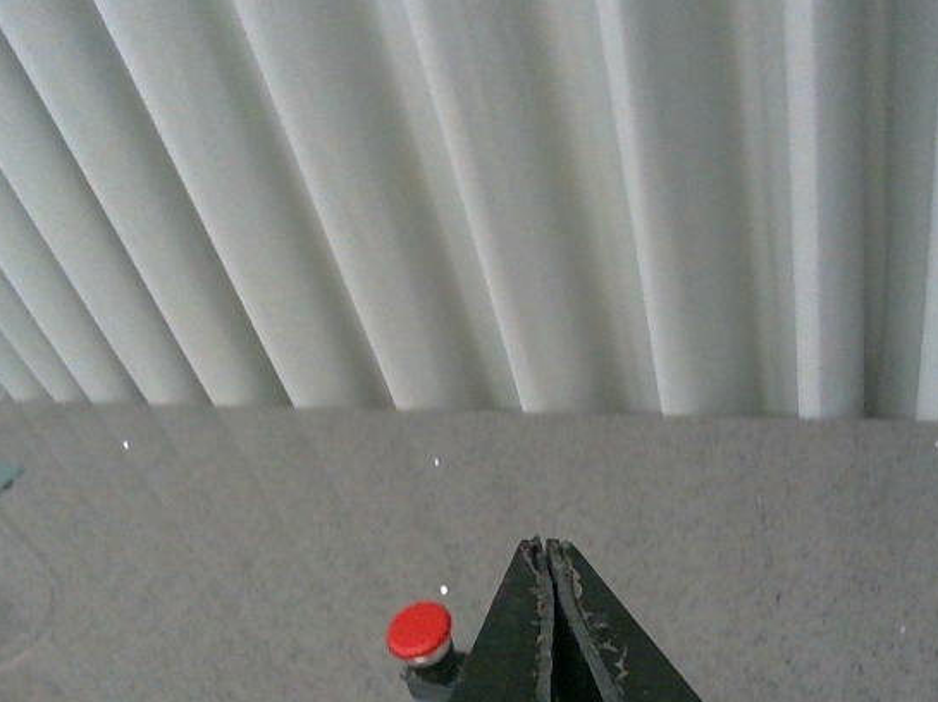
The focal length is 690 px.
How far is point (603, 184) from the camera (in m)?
0.54
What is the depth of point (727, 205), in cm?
51.2
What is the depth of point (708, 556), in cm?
45.9
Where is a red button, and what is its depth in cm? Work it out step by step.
Pixel: (420, 627)
Opposite edges: (418, 603), (418, 658)
Size in pixels = 658 - 603 = 55 px
Physical size ≈ 3.0 cm
Depth = focal length × physical size / size in pixels = 690 × 3.0 / 55 = 37.6 cm
